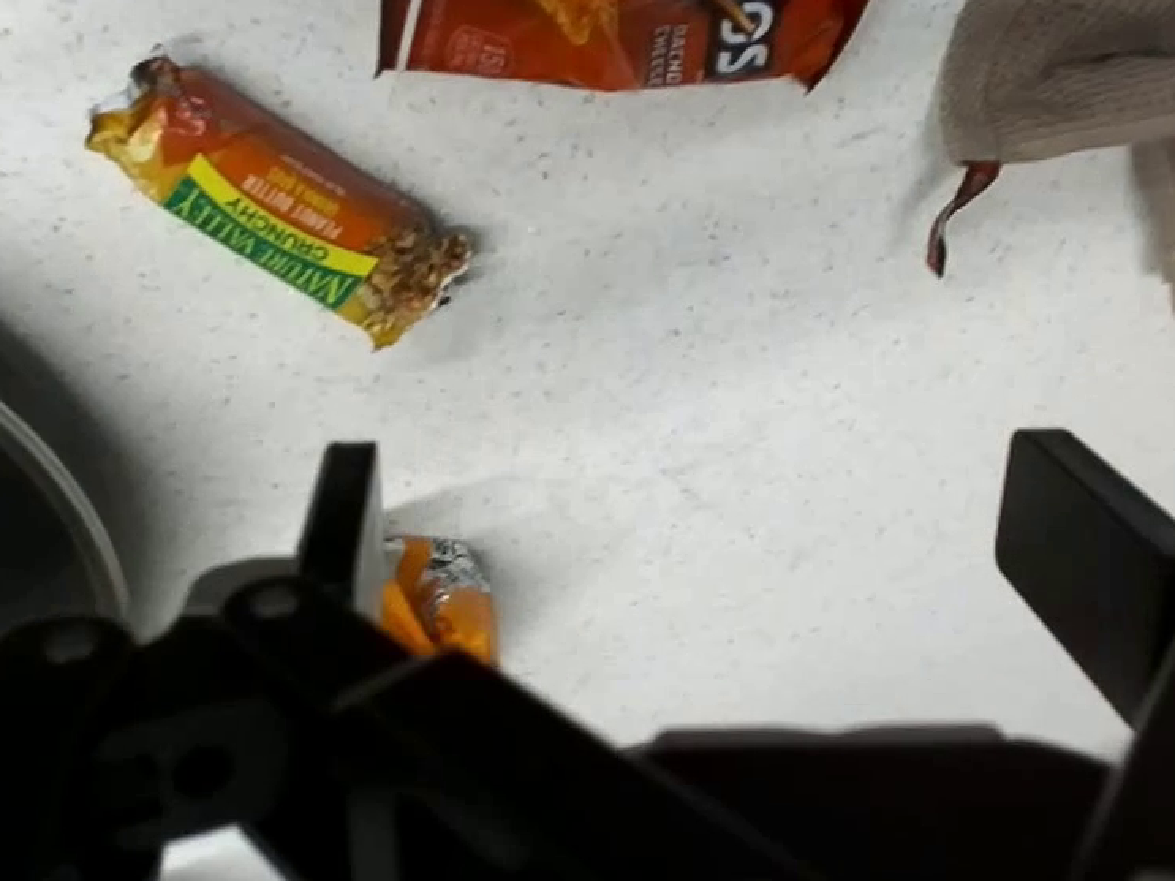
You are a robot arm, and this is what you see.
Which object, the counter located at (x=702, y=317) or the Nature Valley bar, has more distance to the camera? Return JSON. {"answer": "counter"}
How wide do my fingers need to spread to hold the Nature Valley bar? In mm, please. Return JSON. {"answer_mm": 43}
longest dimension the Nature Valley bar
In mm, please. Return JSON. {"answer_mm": 117}
